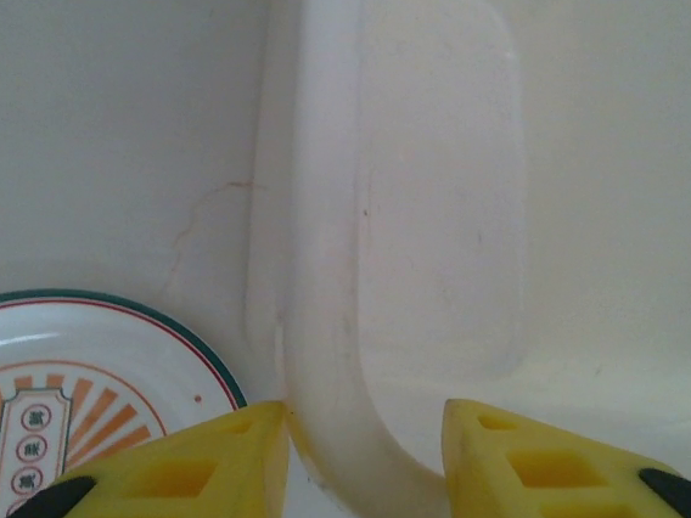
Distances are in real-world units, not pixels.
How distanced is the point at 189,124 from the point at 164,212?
5.1 cm

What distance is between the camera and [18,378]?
0.215 metres

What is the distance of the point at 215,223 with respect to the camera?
258 millimetres

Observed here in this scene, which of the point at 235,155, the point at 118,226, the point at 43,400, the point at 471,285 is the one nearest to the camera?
the point at 43,400

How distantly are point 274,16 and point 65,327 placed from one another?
0.206 metres

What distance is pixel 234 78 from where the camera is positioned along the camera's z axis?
27.3cm

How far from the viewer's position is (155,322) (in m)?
0.226

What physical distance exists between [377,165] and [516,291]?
12.5 cm

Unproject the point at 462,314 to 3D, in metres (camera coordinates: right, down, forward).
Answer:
(0.074, 0.035, 0.299)

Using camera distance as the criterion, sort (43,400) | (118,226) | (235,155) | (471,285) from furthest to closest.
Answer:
(471,285) → (235,155) → (118,226) → (43,400)

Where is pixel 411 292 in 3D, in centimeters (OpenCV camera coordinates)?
(4.0, 2.0, 28.7)

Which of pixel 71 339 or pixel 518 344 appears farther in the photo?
pixel 518 344

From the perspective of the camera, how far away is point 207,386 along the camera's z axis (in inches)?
9.42

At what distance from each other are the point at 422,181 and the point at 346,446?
9.23 inches

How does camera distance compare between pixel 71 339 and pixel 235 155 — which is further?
pixel 235 155

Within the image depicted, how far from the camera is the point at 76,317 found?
22.1 cm

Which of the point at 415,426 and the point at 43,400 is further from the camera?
the point at 415,426

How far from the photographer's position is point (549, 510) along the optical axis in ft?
0.188

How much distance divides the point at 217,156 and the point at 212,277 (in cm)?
6.7

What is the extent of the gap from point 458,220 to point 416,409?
11.9 cm

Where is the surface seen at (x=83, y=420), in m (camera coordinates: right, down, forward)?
(-0.120, 0.074, 0.222)

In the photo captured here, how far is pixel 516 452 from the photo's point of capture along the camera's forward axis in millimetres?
70

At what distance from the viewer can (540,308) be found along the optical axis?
1.031 ft
